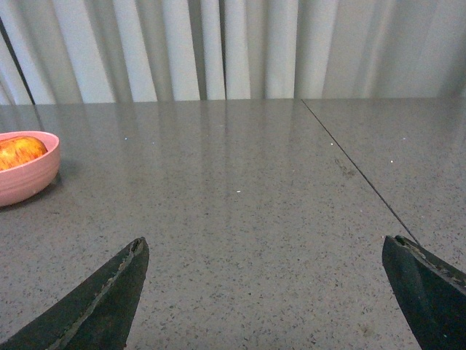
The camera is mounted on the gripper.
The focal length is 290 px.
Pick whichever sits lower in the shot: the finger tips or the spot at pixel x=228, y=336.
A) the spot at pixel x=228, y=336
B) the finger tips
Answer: A
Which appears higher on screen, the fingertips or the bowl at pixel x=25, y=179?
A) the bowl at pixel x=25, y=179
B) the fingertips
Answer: A
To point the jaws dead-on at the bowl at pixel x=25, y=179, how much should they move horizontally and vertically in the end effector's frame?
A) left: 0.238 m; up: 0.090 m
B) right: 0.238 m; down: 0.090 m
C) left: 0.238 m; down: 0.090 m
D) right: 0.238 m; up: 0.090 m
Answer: C
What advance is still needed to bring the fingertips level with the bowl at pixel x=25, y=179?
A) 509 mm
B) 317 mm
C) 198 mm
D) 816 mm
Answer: C
